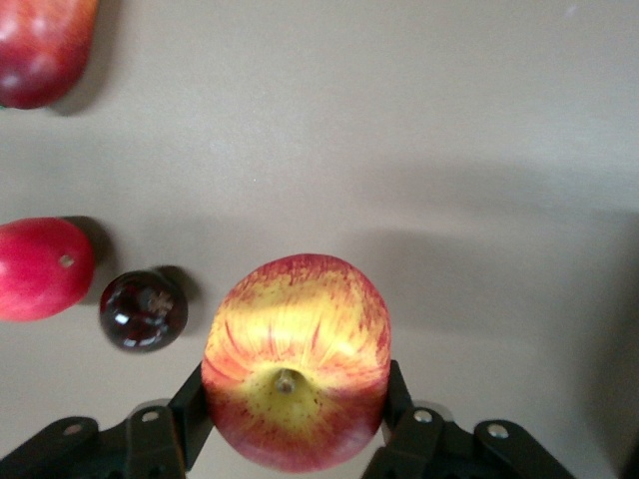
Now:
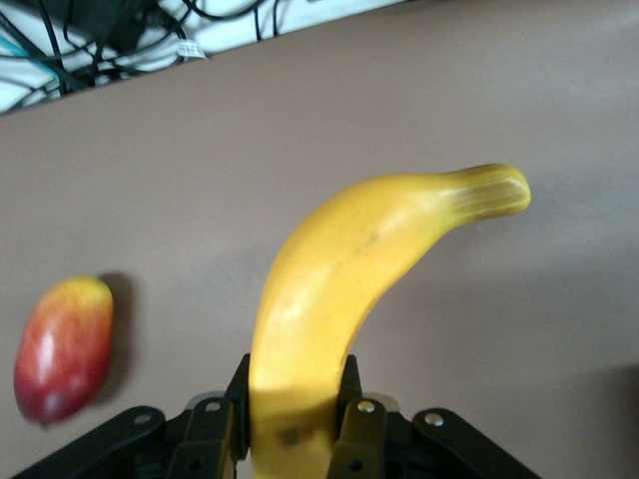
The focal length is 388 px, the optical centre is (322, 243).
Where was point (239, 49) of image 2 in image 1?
out of view
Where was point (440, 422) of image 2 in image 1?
on the gripper
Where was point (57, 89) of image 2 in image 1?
out of view
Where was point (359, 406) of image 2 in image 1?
on the gripper
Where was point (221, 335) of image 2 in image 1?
[228, 64]
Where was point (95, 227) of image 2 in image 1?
out of view
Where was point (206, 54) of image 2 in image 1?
out of view
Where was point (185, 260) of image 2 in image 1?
out of view
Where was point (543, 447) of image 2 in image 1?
[534, 272]
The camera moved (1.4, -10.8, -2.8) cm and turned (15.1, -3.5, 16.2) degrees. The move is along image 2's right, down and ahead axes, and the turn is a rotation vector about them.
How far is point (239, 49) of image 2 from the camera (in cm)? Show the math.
In image 1: out of view, so can't triangulate
Depth by eye ≈ 32.8 cm
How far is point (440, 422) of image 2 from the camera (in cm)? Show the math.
In image 1: it moves with the camera, so can't triangulate
Depth by eye ≈ 10.7 cm
